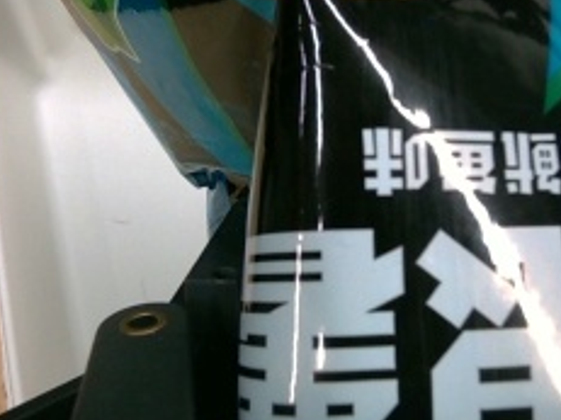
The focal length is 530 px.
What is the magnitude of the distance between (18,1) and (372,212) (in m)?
0.24

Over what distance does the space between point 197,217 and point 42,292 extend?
0.07 meters

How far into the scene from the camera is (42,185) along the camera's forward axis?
0.847 feet

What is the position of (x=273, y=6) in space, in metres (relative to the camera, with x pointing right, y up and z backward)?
(-0.001, 0.025, -0.064)

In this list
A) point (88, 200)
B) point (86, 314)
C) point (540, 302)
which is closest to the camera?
point (540, 302)

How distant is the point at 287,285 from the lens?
0.200 ft

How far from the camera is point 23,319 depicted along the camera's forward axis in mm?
217

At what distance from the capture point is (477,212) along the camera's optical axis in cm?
5.8

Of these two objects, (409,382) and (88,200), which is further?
(88,200)

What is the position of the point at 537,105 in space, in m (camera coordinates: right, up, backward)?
(0.031, 0.013, -0.059)

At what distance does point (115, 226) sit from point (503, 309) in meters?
0.22

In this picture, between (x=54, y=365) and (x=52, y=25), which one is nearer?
(x=54, y=365)

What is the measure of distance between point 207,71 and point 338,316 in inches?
1.71

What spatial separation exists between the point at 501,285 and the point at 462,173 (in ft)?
0.04

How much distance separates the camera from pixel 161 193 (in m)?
0.27

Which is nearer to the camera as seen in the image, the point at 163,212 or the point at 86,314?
the point at 86,314

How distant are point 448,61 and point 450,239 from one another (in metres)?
0.02

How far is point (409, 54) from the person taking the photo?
0.06m

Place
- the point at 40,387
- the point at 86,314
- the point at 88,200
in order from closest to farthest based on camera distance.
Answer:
1. the point at 40,387
2. the point at 86,314
3. the point at 88,200

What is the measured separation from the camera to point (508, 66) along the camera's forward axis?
0.195ft

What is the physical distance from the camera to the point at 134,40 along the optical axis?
87mm

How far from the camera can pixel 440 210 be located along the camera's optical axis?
5.9 cm

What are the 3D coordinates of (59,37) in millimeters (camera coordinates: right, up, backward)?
(-108, 86, -281)
